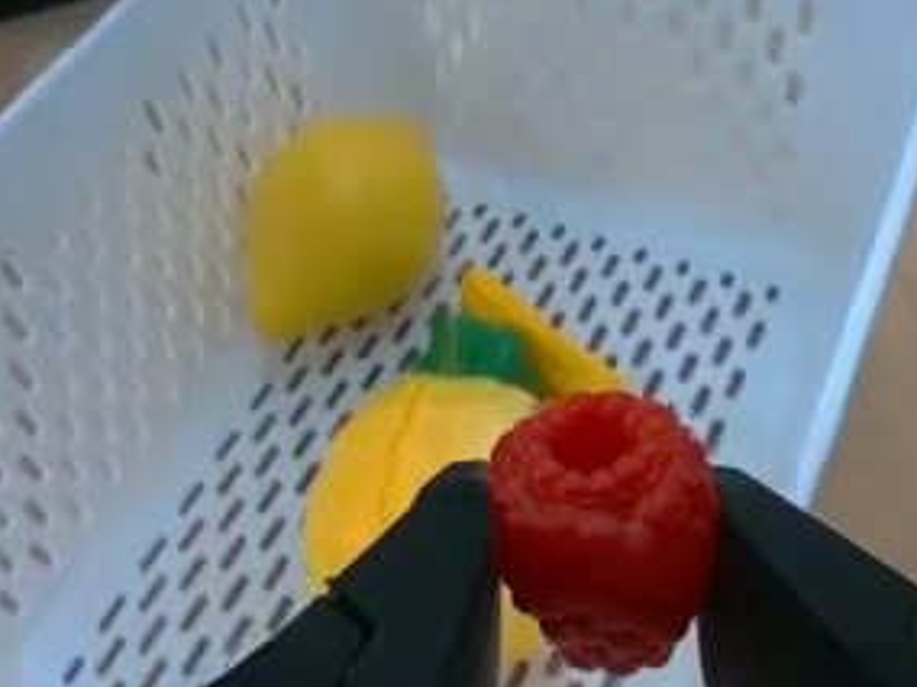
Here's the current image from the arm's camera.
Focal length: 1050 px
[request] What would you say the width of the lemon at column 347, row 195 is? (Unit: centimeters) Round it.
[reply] About 4 centimeters.
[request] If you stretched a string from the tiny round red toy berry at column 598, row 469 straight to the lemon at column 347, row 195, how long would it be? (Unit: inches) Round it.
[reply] About 6 inches.
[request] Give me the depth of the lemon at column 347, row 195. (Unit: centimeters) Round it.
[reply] About 23 centimeters.
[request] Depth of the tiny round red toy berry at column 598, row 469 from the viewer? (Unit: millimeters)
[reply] About 101 millimeters.
